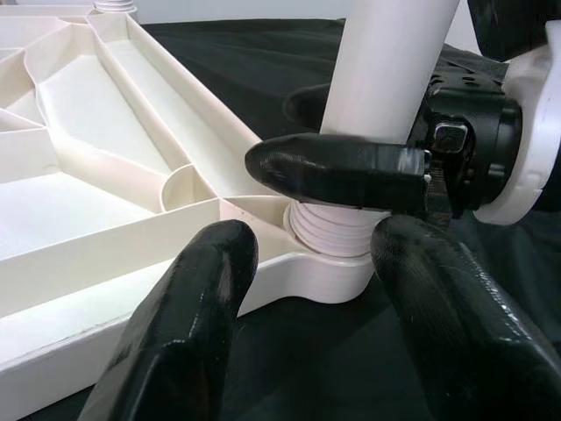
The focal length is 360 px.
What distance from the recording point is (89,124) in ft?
0.662

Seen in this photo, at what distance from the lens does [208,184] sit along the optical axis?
135mm

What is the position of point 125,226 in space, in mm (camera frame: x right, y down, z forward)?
(-50, 5, 112)

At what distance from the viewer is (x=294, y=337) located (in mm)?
123

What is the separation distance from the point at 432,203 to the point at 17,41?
31.8 centimetres

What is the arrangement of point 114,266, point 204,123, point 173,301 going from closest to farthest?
point 173,301 < point 114,266 < point 204,123

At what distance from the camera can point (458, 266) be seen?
0.068 meters

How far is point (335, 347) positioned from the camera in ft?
0.396

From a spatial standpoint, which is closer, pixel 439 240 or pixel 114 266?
pixel 439 240

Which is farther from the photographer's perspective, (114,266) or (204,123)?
(204,123)

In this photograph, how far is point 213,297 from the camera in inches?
2.51

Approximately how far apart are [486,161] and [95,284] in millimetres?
135

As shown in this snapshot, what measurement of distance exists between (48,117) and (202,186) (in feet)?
0.415

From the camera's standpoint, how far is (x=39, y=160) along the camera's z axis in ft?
0.517

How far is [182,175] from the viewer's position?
13.9cm

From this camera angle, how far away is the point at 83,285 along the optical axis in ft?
0.385

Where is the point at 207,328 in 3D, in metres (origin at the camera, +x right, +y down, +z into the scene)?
(-0.013, 0.020, 0.060)

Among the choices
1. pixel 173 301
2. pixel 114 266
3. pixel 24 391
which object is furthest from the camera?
pixel 114 266

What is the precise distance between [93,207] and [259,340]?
0.090 m

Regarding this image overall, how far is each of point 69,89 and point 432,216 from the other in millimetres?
243

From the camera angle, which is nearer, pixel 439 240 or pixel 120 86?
pixel 439 240

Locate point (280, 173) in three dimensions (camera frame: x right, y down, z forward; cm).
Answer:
(-0.1, -1.0, 9.8)

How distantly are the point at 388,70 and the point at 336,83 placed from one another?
0.053ft
